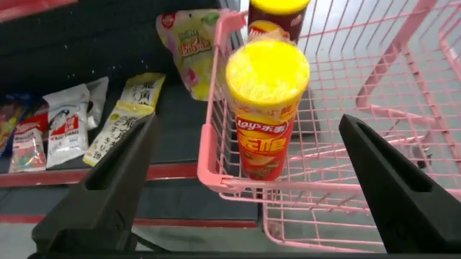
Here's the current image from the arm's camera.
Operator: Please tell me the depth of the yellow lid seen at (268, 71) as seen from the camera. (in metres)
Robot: 0.184m.
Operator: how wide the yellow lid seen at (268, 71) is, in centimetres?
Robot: 6.5cm.
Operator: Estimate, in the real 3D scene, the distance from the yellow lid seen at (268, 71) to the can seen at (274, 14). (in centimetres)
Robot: 10.7cm.
